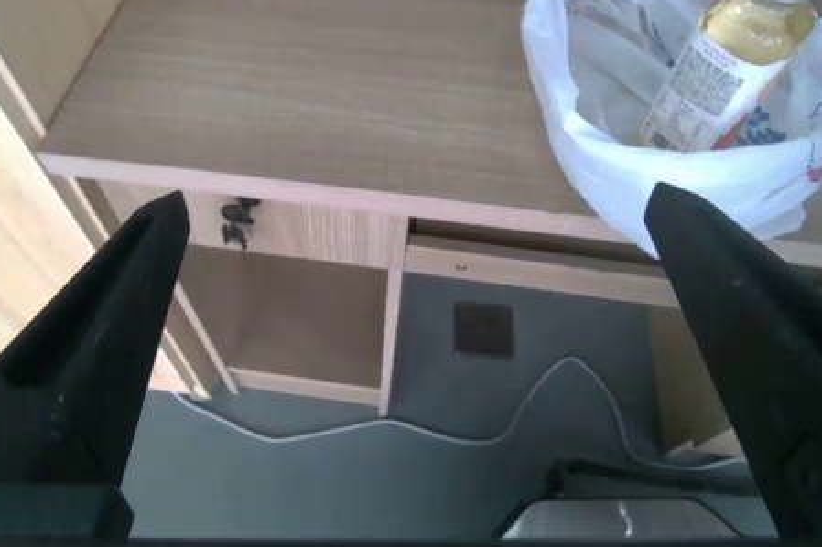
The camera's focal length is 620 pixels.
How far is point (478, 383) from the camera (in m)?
1.095
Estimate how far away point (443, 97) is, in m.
0.531
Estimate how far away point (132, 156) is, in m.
0.493
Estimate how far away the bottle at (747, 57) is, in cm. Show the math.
Real size: about 6.1 cm
Opposite edges: (699, 24), (777, 78)
Size in pixels = sqrt((777 - 699)^2 + (78 - 24)^2) = 95 px
Depth = focal length * real size / size in pixels = 620 * 6.1 / 95 = 39.8 cm
